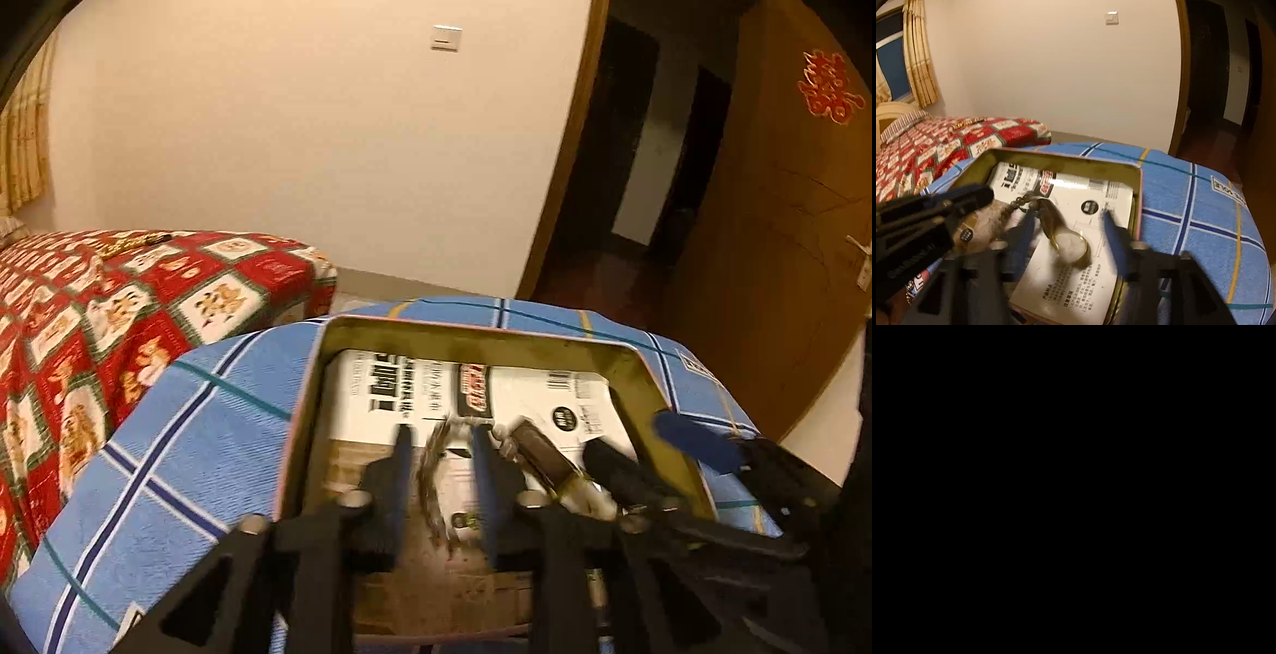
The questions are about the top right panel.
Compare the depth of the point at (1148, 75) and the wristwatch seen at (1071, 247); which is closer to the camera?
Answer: Should be the wristwatch seen at (1071, 247).
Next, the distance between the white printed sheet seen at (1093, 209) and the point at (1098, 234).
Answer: I get 3.0 centimeters.
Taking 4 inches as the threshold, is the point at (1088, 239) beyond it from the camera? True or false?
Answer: true
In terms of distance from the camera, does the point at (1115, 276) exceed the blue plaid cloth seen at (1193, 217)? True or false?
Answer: false
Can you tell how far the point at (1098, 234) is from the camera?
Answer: I'd say 14.7 centimeters.
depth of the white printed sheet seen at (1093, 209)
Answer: 17.1 centimeters from the camera.
